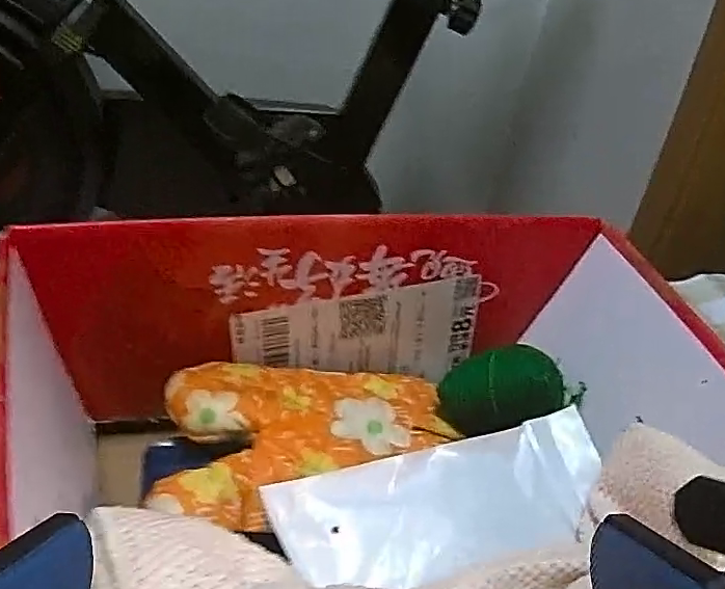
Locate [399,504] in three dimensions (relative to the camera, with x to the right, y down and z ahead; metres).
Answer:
(0.014, 0.080, 0.289)

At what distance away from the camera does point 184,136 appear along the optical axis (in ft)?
3.353

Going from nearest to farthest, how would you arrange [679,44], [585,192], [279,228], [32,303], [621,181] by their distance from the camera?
[32,303], [279,228], [679,44], [621,181], [585,192]

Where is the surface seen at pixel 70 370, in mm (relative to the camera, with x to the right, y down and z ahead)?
(-139, 35, 350)

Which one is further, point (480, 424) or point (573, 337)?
point (573, 337)

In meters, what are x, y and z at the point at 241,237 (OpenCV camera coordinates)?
(-0.053, -0.025, 0.341)

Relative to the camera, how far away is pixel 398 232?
1.209 feet

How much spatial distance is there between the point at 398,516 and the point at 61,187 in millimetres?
917

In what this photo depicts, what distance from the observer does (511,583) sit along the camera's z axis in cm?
24.7

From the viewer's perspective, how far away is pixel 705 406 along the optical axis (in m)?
0.333

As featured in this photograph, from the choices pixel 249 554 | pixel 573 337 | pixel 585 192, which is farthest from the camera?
pixel 585 192

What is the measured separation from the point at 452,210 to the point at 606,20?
0.516 meters

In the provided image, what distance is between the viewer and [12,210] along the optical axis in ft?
3.479

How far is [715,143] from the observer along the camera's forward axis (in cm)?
70.7

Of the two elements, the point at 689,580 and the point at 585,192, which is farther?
the point at 585,192

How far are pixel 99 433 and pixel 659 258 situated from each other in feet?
2.017

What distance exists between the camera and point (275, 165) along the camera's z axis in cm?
85.7

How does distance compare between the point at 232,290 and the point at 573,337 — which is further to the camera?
the point at 573,337

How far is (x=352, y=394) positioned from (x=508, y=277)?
109mm

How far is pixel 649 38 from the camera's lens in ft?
2.965

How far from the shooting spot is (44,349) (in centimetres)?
31.1

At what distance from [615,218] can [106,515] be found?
0.827 m

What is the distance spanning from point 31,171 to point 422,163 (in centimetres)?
67.8
